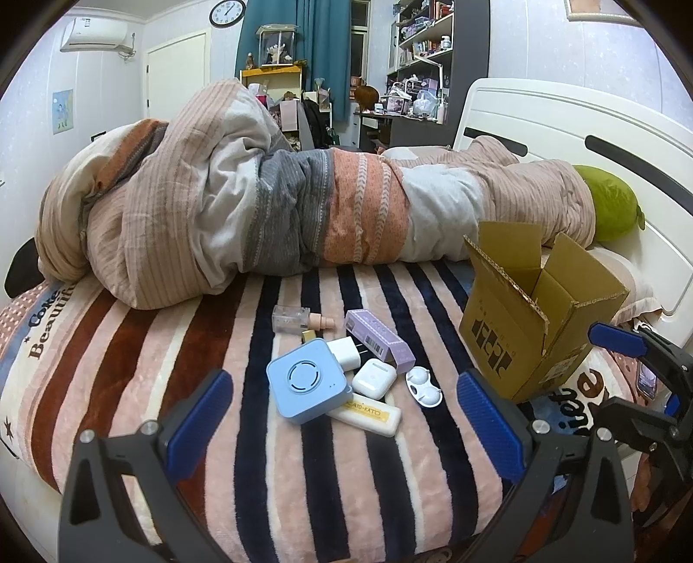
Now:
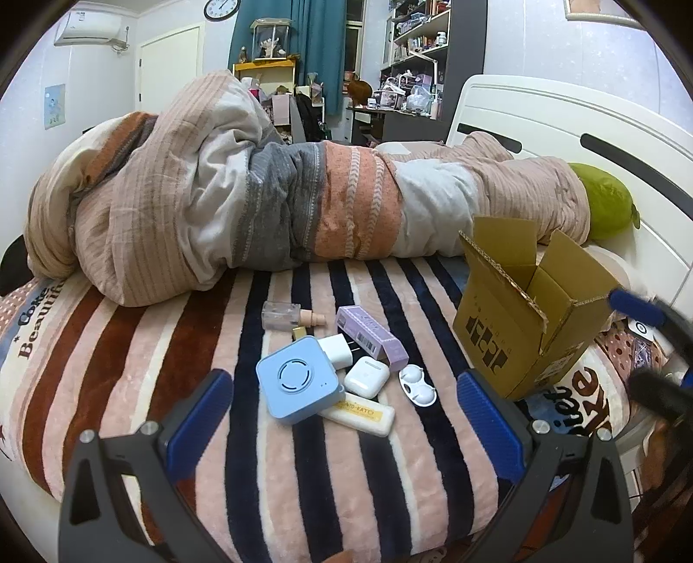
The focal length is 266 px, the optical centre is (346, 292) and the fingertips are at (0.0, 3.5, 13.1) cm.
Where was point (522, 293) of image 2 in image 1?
[524, 295]
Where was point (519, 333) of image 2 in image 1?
[522, 335]
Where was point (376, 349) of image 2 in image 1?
[383, 352]
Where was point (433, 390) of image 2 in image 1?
[439, 392]
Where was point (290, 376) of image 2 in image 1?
[300, 377]
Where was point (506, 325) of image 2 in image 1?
[510, 328]
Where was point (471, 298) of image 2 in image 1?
[476, 302]
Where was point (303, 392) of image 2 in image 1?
[312, 392]
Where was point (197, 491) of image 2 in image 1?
[206, 489]
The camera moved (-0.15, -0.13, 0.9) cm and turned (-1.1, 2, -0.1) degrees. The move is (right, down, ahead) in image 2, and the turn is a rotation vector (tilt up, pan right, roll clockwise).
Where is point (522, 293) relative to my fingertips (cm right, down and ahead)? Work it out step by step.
Match in image 1: (524, 295)
Lens distortion: too large to triangulate
Depth by eye ≈ 19.4 cm
Right of the camera ≈ 15.3 cm
Down from the camera ≈ 0.1 cm
Offset = (right, down, depth) - fingertips = (15.3, 0.1, 19.4) - (0.0, 3.5, 13.1) = (15.3, -3.4, 6.3) cm
Is that point where the fingertips would close? no
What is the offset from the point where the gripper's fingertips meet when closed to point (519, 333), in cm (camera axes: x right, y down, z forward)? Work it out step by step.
Match in image 1: (522, 335)
Lens distortion: too large to triangulate
Depth by eye ≈ 23.4 cm
Right of the camera ≈ 18.2 cm
Down from the camera ≈ 4.3 cm
Offset = (right, down, depth) - fingertips = (18.2, 4.3, 23.4) - (0.0, 3.5, 13.1) = (18.2, 0.8, 10.3) cm
Is that point where the fingertips would close? no
